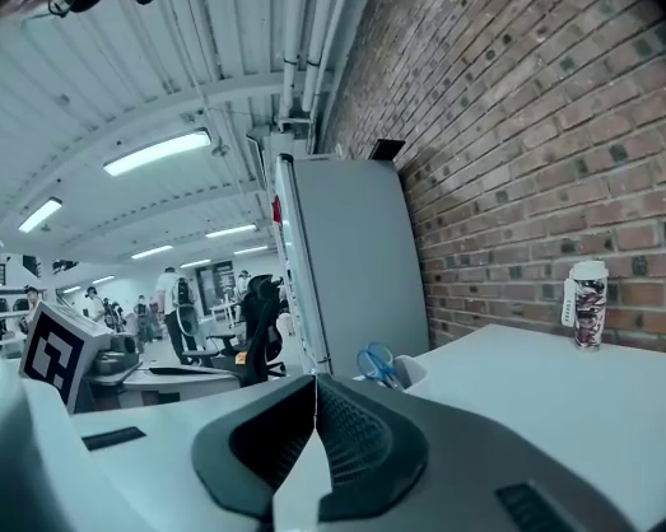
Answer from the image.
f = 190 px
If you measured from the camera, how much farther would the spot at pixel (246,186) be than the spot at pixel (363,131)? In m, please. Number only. 1.864
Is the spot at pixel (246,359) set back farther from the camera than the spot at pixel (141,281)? No.
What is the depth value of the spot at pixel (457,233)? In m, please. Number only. 0.679
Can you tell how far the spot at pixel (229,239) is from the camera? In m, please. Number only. 3.486
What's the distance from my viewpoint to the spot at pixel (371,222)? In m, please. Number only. 0.797
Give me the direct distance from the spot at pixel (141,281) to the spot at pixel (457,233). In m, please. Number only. 5.083
